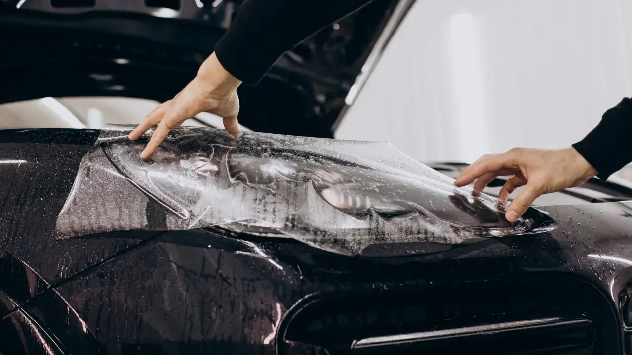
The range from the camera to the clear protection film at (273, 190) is 62 centimeters.
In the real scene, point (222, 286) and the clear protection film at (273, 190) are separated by 13 centimeters, point to point.
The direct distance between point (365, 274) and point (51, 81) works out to 70 centimeters.
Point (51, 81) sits 93 centimeters from the camera.
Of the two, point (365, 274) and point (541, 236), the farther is point (541, 236).
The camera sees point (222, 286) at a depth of 57 centimeters.
